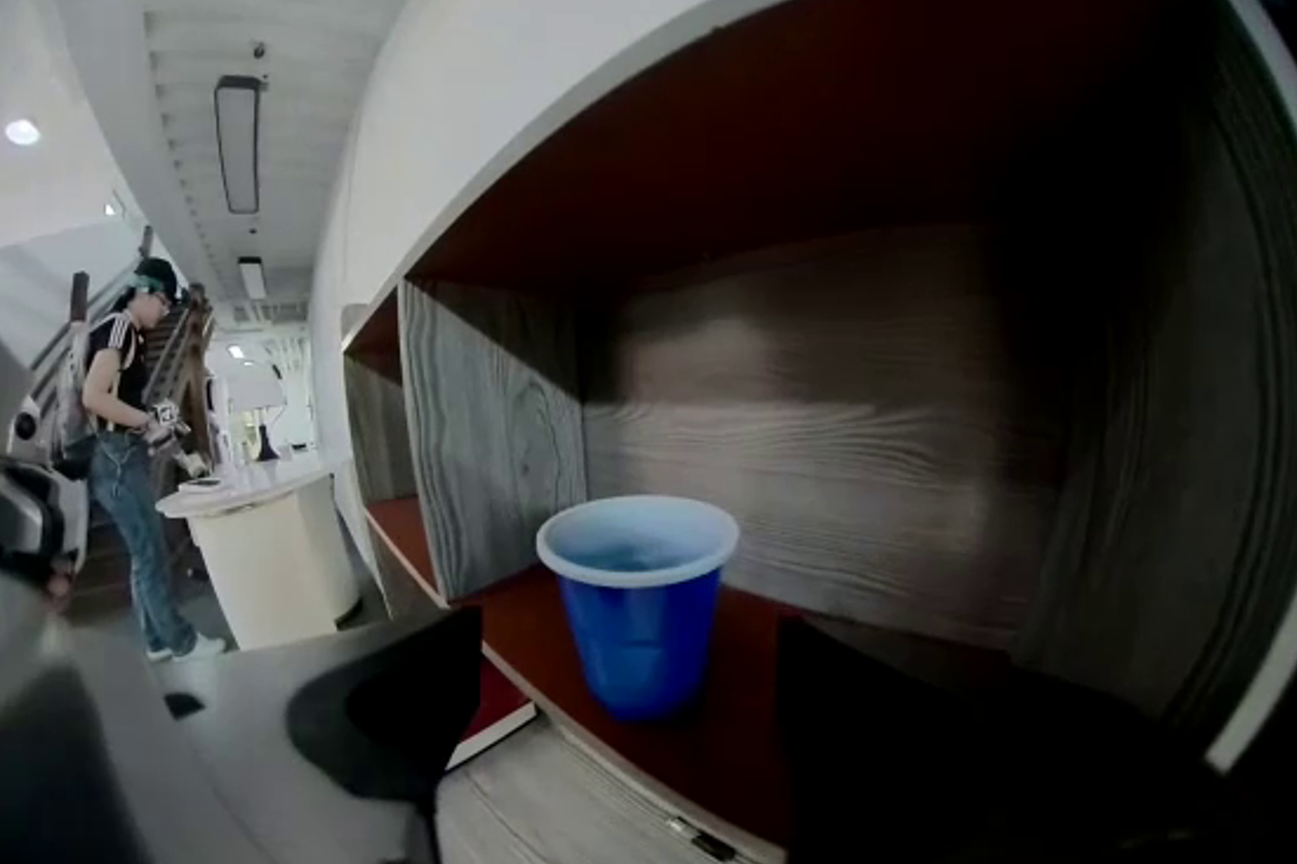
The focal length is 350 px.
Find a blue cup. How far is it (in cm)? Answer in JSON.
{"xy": [636, 610], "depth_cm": 10.6}
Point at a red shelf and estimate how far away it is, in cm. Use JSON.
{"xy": [742, 712], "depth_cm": 12.2}
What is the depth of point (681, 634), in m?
0.112
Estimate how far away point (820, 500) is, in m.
0.174
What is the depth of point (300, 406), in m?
3.363
